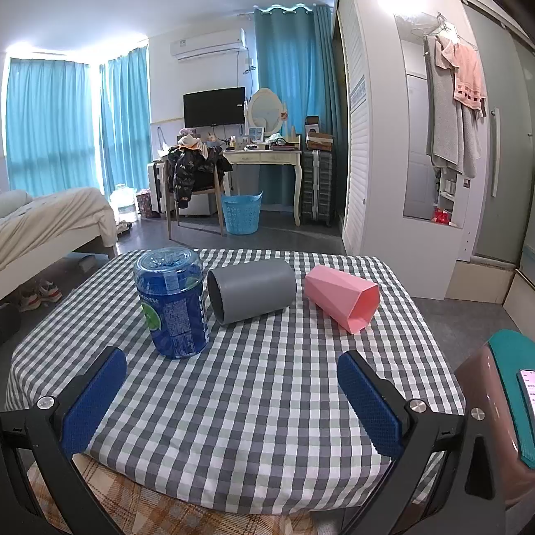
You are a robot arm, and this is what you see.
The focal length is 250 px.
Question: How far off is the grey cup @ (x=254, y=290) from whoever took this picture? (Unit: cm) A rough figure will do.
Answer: 30

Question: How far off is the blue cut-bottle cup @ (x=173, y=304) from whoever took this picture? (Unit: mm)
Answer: 236

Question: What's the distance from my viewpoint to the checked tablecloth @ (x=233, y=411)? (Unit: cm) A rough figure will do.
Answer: 21

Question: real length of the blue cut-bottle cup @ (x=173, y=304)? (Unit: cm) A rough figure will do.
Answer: 12

